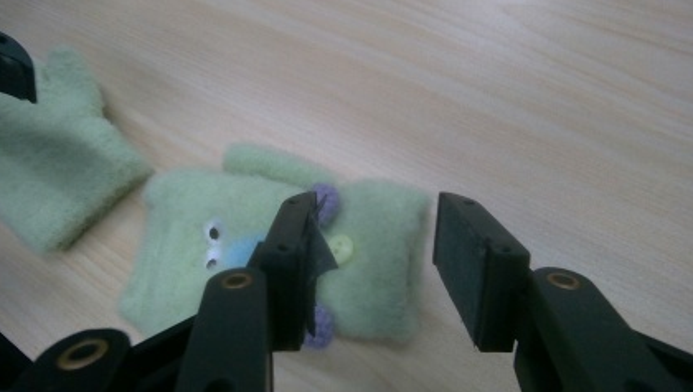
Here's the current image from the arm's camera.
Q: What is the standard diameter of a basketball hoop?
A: 18 inches, or about 46 centimetres
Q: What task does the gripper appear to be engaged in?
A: Apparently picking up a mitten
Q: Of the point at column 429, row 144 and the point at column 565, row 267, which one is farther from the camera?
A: the point at column 429, row 144
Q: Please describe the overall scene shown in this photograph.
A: Two pale green, fuzzy mittens lie on a light surface with a wood-grain pattern. The one nearer the centre is decorated with googly eyes, a button and purple and blue details, while the one at the left appears plain. The dark jaws of a gripper extend into the view from the bottom, partly covering the decorated mitten.
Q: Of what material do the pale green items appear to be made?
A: Soft, fuzzy fabric, such as fleece or felt
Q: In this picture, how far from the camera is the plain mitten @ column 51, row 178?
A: 16.6 cm
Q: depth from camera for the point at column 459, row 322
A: 13.3 cm
